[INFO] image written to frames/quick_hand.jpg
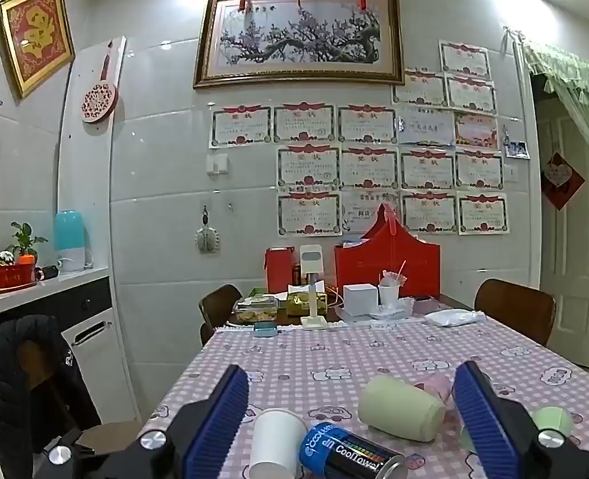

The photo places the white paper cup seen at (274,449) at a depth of 334 millimetres.
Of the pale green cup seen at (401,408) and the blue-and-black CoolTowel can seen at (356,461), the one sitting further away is the pale green cup.
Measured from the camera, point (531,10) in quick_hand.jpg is 1420 millimetres away.
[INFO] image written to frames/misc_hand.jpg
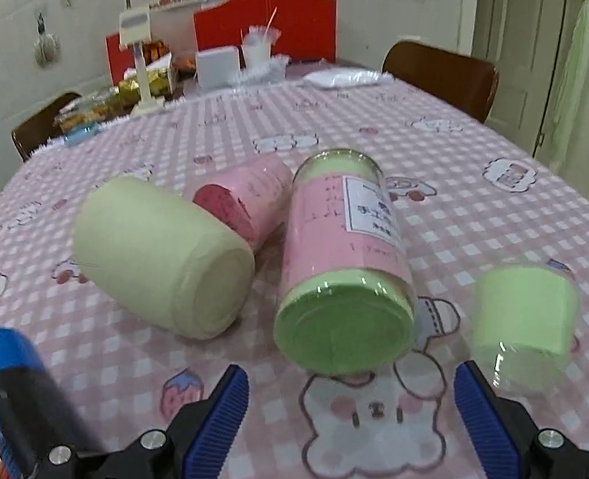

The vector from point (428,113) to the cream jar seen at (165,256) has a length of 472 millimetres.
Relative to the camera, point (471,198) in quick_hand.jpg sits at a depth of 1470 millimetres.
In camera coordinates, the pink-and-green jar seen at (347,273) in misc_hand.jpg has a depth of 134 millimetres.
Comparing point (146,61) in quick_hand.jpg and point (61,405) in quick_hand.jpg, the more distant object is point (146,61) in quick_hand.jpg.
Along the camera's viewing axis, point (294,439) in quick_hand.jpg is 356 millimetres out.
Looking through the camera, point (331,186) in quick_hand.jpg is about 1489 millimetres away.
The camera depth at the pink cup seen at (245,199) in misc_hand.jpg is 216 millimetres.
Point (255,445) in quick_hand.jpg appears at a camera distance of 349 millimetres.
